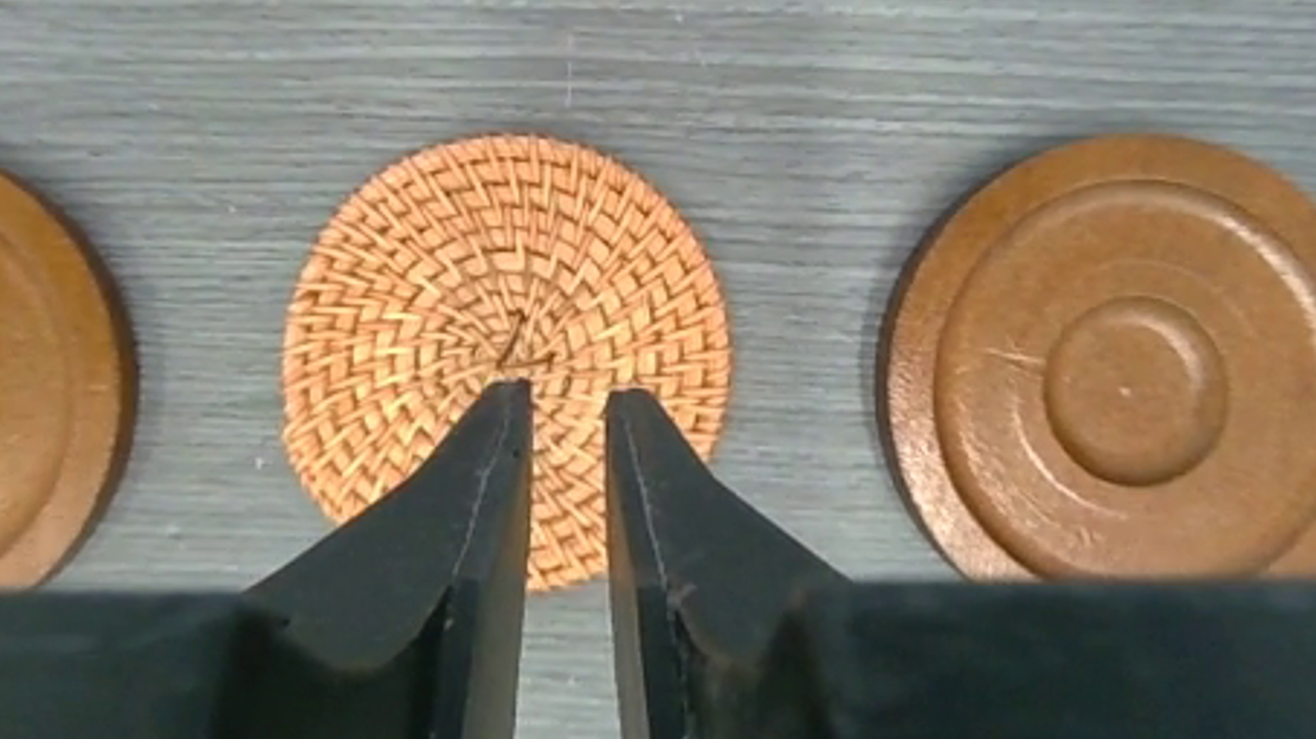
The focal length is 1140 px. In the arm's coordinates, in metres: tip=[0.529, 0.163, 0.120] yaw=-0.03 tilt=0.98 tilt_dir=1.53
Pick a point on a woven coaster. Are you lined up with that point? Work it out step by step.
Woven coaster: pixel (502, 259)
Going straight down, the gripper lands at: (564, 404)
Gap right in the picture ≈ -0.014 m
Gap up in the picture ≈ 0.032 m
Picture right, in the arm's axes = (cos(yaw), sin(yaw)) = (cos(-0.03), sin(-0.03)) = (1.000, -0.030)
Picture up, in the arm's axes = (-sin(yaw), cos(yaw)) = (0.030, 1.000)
Move = gap right × picture right + gap up × picture up = -0.014 × (1.000, -0.030) + 0.032 × (0.030, 1.000) = (-0.013, 0.032) m
Target = tip + move = (0.529, 0.163) + (-0.013, 0.032) = (0.516, 0.195) m
Distance to move = √((-0.013)² + 0.032²) = 0.035 m
Lined up (within 0.02 m)? 0.035 ≥ 0.02, so no
